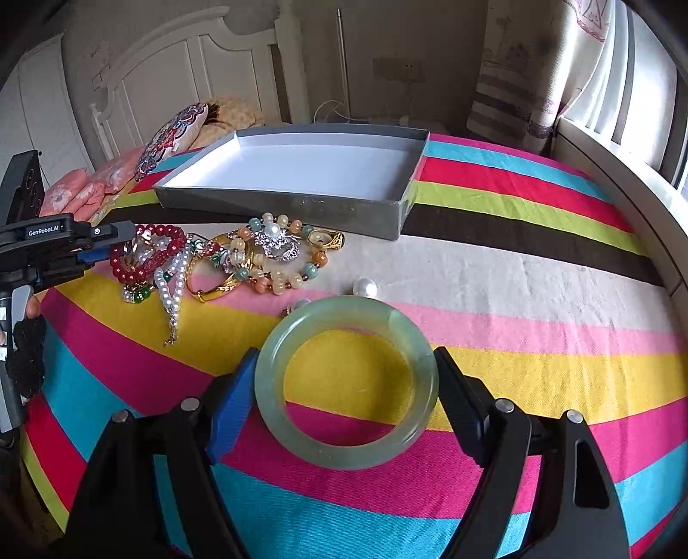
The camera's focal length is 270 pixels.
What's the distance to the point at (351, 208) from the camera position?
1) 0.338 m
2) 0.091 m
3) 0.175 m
3)

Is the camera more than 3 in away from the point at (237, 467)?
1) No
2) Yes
2)

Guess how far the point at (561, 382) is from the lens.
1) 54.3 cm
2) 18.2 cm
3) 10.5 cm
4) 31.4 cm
3)

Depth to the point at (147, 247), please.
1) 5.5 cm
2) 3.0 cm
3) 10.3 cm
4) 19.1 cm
4)

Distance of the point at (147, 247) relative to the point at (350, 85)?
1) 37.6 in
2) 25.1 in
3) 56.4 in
1)

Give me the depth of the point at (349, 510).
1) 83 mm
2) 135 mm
1)

